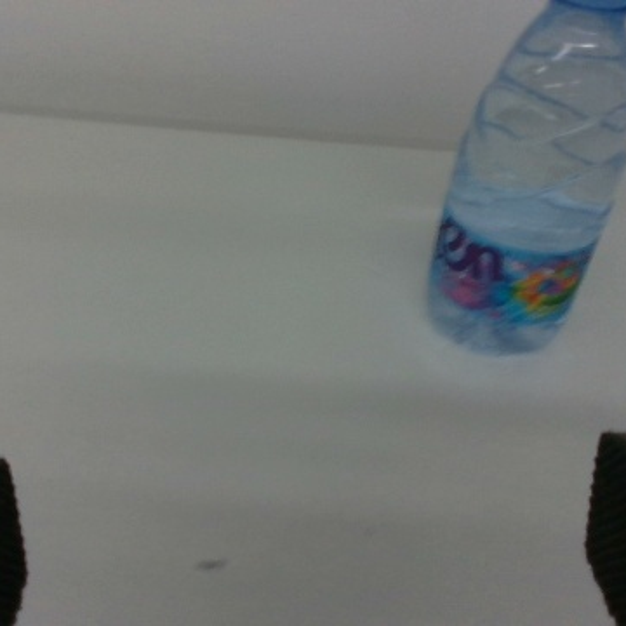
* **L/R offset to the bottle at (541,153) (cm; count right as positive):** 9
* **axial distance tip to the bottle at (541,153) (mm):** 198
